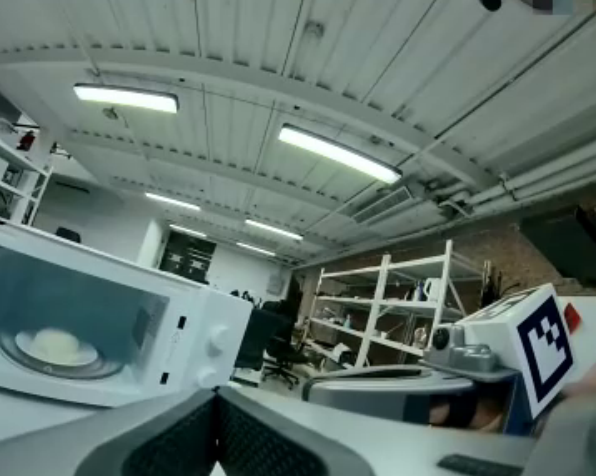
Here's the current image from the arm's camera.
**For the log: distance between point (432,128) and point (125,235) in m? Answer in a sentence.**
I get 4.61 m.

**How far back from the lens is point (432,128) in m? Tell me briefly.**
About 2.34 m from the camera.

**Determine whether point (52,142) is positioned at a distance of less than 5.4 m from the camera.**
Yes.

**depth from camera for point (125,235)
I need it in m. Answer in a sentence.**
It's about 3.74 m away.

